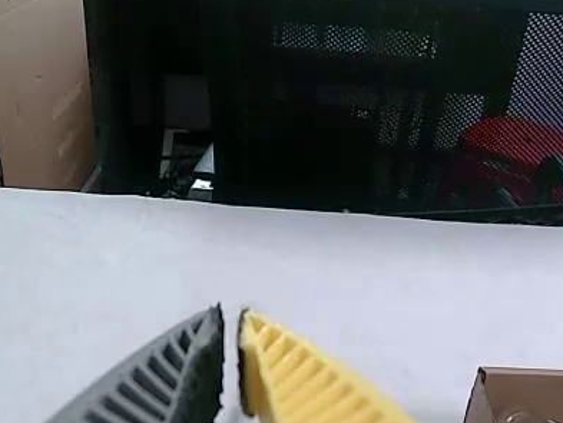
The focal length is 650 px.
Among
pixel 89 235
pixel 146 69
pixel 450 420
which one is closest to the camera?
pixel 450 420

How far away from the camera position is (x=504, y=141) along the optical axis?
2.484ft

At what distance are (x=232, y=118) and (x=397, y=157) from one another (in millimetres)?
205

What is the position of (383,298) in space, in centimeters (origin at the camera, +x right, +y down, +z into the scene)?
(7.4, 6.4, 47.4)

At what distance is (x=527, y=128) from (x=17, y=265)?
56.2 cm

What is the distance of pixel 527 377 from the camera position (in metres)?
0.33

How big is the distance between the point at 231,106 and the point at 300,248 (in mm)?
295

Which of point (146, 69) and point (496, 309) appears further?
point (146, 69)

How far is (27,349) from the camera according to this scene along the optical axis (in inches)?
16.18

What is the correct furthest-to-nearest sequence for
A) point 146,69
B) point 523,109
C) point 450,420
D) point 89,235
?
point 146,69
point 523,109
point 89,235
point 450,420

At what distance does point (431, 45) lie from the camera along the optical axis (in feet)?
2.29

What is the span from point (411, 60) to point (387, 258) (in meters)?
0.29

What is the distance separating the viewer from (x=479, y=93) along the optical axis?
2.371 ft

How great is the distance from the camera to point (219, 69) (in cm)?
73.8

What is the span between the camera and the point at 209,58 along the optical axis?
731 millimetres

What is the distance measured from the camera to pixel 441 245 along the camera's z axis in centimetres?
53.8

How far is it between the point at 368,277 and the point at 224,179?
37.2cm

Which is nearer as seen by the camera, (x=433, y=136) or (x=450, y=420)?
(x=450, y=420)

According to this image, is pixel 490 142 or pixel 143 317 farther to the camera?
pixel 490 142

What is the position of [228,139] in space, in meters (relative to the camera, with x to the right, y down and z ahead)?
(-0.066, -0.089, 0.792)

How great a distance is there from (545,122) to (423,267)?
32.9 cm

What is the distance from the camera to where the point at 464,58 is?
2.289 ft

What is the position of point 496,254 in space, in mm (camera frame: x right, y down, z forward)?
(175, 35, 531)
